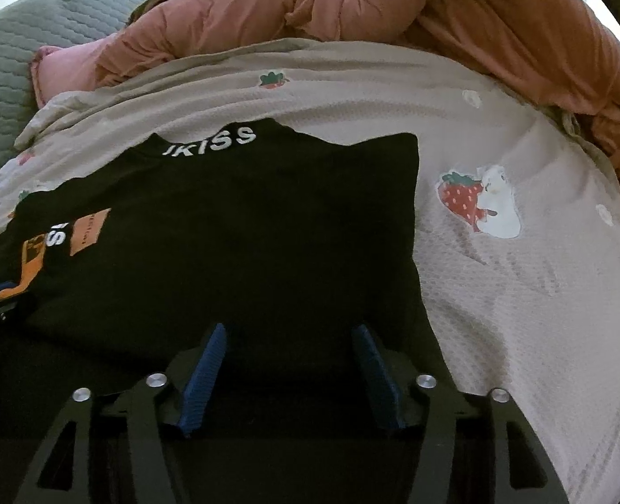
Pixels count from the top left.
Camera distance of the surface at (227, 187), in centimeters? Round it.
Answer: About 19 centimeters from the camera.
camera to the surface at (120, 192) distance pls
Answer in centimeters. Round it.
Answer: That's 20 centimeters.
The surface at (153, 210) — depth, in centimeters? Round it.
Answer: Looks like 17 centimeters.
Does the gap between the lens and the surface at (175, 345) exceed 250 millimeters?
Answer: No
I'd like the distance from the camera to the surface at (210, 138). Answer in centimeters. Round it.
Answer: Its depth is about 23 centimeters.
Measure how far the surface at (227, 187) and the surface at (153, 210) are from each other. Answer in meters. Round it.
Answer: That's roughly 0.06 meters.
